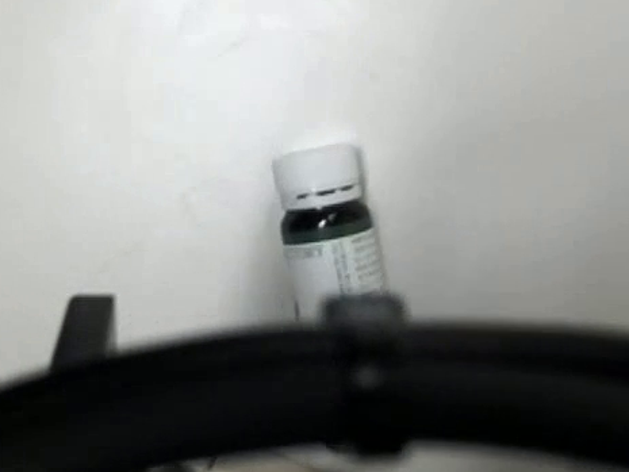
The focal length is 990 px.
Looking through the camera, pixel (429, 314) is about 27.8 cm away.
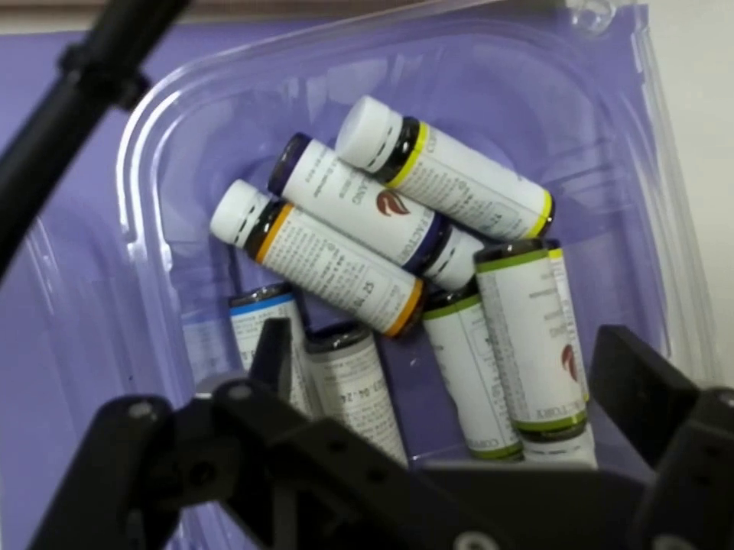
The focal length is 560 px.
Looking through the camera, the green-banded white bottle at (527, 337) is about 17.5 cm away.
